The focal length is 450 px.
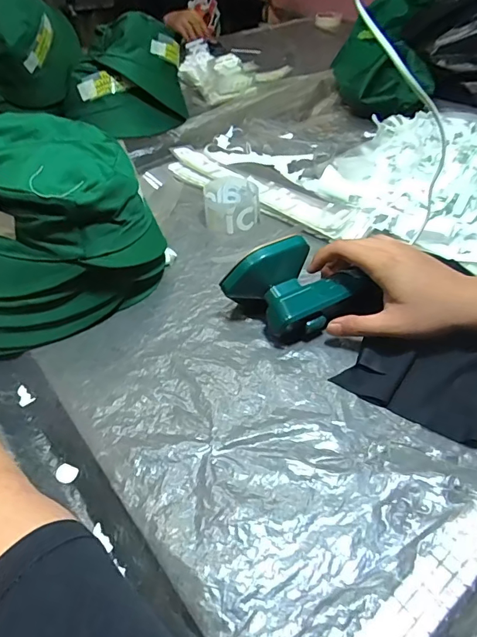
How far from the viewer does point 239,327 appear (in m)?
0.469

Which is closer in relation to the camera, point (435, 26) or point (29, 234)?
point (29, 234)

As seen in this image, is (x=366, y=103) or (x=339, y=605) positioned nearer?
(x=339, y=605)

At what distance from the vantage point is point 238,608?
0.279 meters

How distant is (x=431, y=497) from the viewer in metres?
0.319

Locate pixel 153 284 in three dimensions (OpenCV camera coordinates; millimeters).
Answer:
(-98, -39, 519)

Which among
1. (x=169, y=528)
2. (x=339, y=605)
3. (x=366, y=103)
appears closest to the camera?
(x=339, y=605)

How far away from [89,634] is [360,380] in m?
0.300

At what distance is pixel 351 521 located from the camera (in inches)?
12.47

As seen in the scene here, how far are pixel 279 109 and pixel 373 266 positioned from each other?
56.3 cm

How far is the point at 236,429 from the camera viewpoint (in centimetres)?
37.6

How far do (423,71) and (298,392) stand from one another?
2.582 ft

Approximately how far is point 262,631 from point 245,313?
287 mm

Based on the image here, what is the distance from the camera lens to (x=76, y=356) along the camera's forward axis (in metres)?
0.437

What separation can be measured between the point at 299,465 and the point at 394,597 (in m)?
0.104

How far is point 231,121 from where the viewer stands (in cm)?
80.2

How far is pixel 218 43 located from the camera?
134.9 centimetres

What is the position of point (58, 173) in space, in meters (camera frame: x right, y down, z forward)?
(-0.157, -0.127, 0.392)

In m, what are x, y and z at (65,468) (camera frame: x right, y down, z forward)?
(-0.143, 0.123, 0.369)

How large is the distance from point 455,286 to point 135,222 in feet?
1.021

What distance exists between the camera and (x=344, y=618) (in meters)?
0.271

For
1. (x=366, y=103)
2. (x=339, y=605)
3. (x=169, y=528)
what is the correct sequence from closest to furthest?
1. (x=339, y=605)
2. (x=169, y=528)
3. (x=366, y=103)
